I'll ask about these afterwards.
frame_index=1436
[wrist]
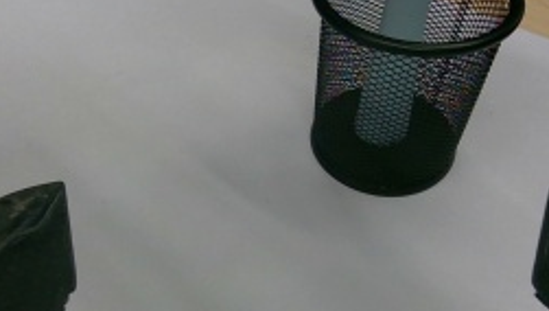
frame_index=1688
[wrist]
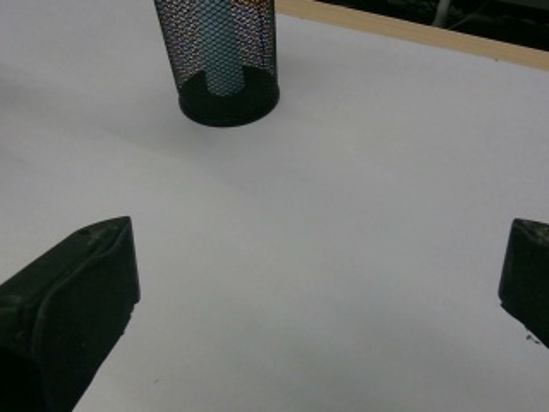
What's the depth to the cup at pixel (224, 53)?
0.246 m
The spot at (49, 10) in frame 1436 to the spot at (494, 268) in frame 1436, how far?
0.370 m
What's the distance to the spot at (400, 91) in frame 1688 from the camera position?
0.312 m
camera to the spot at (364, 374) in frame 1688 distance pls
0.169 m
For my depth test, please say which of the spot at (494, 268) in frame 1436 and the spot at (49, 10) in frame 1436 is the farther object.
the spot at (49, 10) in frame 1436
